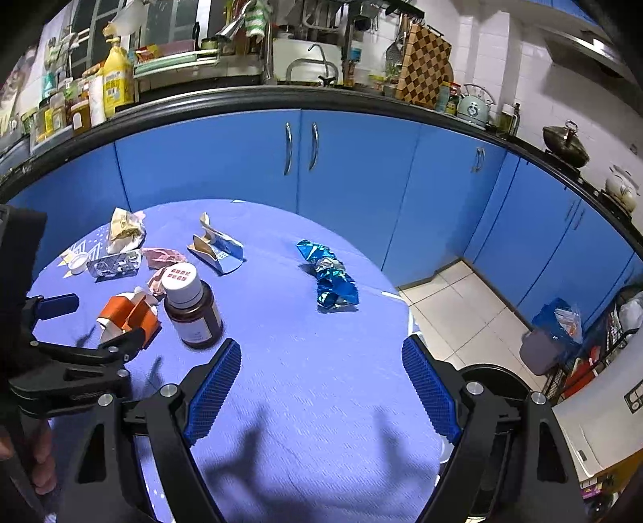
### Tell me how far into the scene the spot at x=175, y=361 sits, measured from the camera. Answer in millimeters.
178 millimeters

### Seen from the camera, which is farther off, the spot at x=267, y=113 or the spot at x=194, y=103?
The spot at x=267, y=113

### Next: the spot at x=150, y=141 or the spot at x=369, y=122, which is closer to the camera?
The spot at x=150, y=141

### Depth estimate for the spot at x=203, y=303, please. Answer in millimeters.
176 millimeters

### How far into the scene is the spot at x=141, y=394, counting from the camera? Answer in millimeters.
147 millimeters

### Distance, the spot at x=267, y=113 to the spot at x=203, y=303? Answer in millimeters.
388 millimeters

